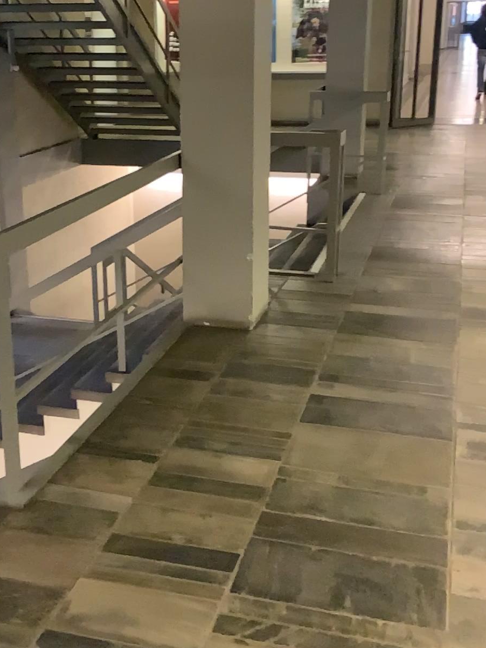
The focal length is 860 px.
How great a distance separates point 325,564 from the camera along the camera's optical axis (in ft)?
8.34

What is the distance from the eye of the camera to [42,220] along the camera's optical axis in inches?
114

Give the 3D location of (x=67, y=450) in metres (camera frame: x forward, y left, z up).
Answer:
(3.06, 0.63, -0.45)

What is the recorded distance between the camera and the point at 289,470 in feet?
10.0

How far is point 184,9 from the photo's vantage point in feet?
12.9

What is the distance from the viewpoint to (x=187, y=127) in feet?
13.5

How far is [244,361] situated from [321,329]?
57 centimetres

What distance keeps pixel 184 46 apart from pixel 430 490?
2318mm

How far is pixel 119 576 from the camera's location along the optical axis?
97.4 inches

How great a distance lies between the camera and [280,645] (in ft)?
7.26

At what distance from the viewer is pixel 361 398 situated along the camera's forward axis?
3635mm

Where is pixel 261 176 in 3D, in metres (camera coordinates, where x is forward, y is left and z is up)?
(4.32, -0.09, 0.75)

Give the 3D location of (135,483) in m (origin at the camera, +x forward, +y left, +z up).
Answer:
(2.97, 0.37, -0.55)

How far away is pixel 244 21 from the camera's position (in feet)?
13.2

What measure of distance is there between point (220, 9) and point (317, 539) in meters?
2.51

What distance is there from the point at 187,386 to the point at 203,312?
0.77 metres
